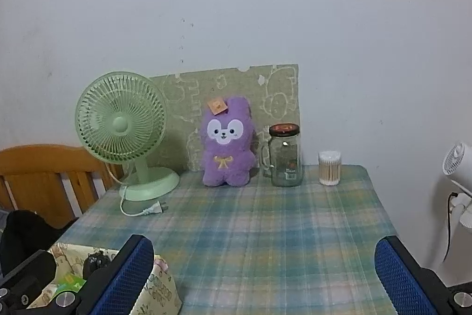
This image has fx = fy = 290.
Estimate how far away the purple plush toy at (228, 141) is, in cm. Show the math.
Actual span: about 12.1 cm
Edges: (202, 143), (251, 140)
Span in the image = sqrt((251 - 202)^2 + (143 - 140)^2) = 49 px
Distance = focal length * actual span / span in the image = 290 * 12.1 / 49 = 71.6 cm
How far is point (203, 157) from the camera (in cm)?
71.5
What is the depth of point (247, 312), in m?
0.352
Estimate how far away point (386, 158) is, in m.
0.767
